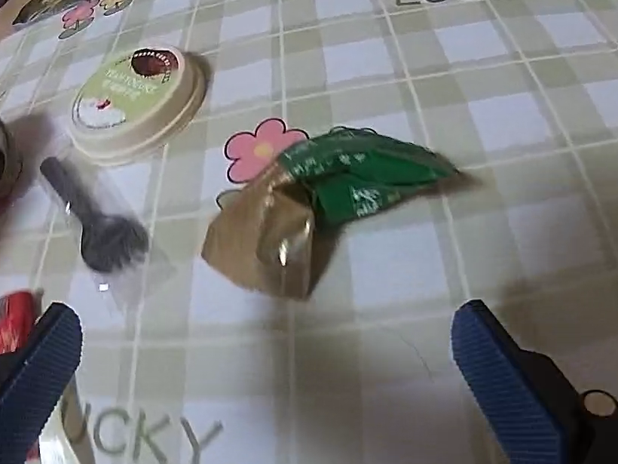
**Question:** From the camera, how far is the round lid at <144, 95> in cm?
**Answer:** ~24.9 centimetres

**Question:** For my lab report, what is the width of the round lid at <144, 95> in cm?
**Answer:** ~8.1 centimetres

